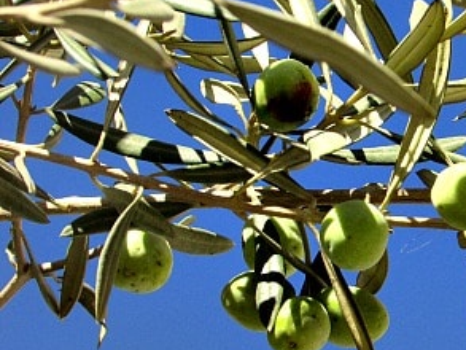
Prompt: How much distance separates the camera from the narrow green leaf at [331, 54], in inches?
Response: It's roughly 13.3in from the lens.

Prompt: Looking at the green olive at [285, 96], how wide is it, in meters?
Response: It measures about 0.018m.

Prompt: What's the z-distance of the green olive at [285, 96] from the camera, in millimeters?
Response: It's 443mm away.

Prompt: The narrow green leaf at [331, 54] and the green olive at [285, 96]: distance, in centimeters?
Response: 10.7cm or so.

